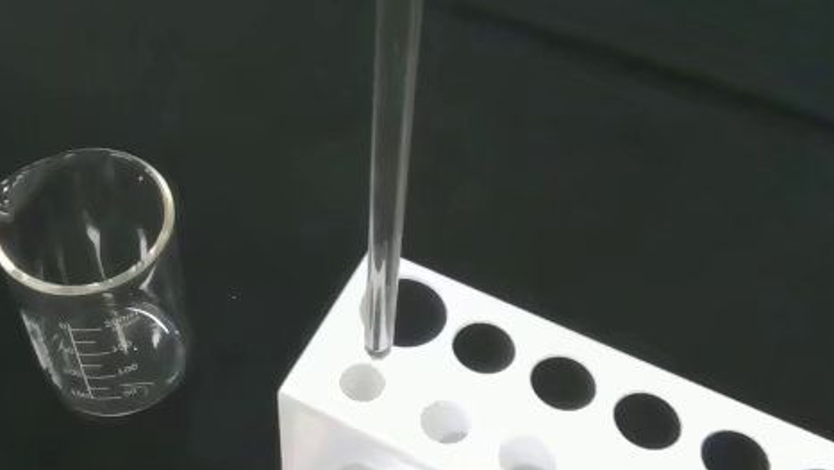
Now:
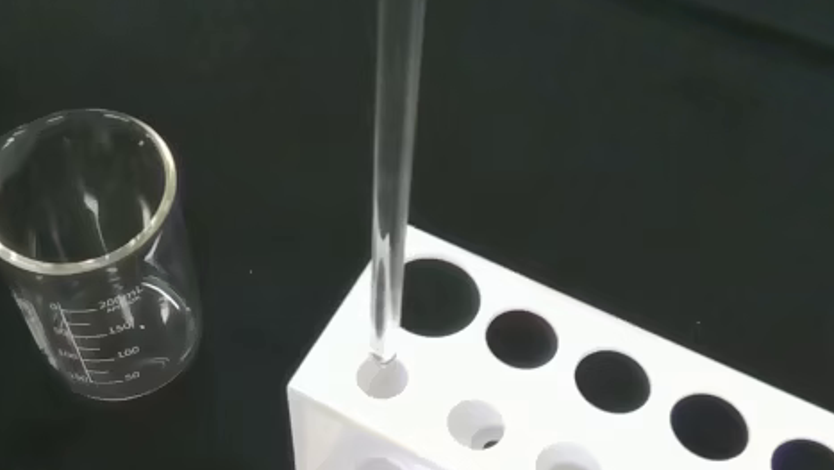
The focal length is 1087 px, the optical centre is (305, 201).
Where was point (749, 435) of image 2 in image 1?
[681, 427]
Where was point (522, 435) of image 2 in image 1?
[485, 430]
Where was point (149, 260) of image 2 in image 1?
[144, 287]
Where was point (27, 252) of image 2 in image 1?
[36, 275]
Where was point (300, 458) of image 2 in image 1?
[287, 461]
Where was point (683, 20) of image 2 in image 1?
[621, 68]
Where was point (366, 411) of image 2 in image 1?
[349, 413]
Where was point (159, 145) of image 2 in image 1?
[159, 181]
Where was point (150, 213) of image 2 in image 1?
[148, 243]
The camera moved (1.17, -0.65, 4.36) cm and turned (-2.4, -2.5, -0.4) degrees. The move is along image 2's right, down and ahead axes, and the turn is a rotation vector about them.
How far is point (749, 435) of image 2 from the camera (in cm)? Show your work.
In image 1: (681, 427)
Lens distortion: small
Without the rotation = (681, 427) rotated by (2.4, 2.5, 0.4) degrees = (730, 386)
Parallax in y = 386 − 435 = -49 px
Pixels from centre = 386 − 201 = 185 px
Depth = (focal length × move down − pixels from centre × move ahead) / parallax = (1087 × (-0.65) − 185 × 4.36) / (-49) = (-706.55 − 806.6) / (-49) = -1513.15 / (-49) = 30.9 cm
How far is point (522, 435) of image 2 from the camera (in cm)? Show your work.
In image 1: (485, 430)
Lens distortion: small
Without the rotation = (485, 430) rotated by (2.4, 2.5, 0.4) degrees = (531, 386)
Parallax in y = 386 − 435 = -49 px
Pixels from centre = 386 − 201 = 185 px
Depth = (focal length × move down − pixels from centre × move ahead) / parallax = (1087 × (-0.65) − 185 × 4.36) / (-49) = (-706.55 − 806.6) / (-49) = -1513.15 / (-49) = 30.9 cm
